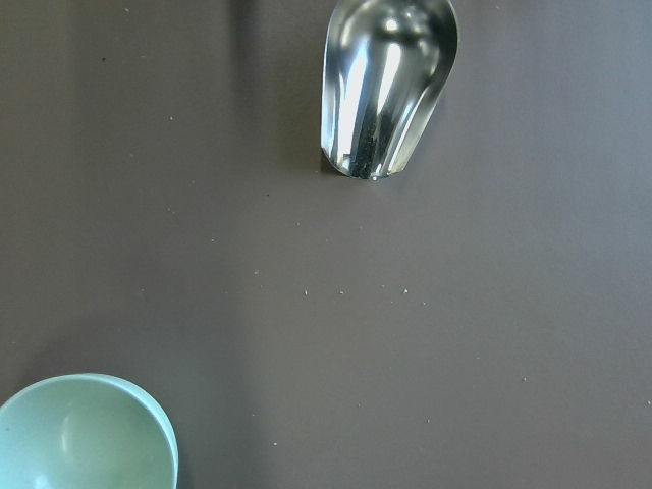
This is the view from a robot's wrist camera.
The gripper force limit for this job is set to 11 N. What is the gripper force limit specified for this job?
11 N

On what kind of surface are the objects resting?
A flat, dark grey-brown surface

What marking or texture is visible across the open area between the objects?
Small, pale specks are scattered across an otherwise plain area.

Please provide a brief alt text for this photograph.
A shiny metal scoop and a pale green bowl, both partly out of frame, lie on a dark surface.

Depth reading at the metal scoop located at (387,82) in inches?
Around 14.1 inches.

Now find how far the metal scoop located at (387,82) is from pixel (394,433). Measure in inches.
Around 10.9 inches.

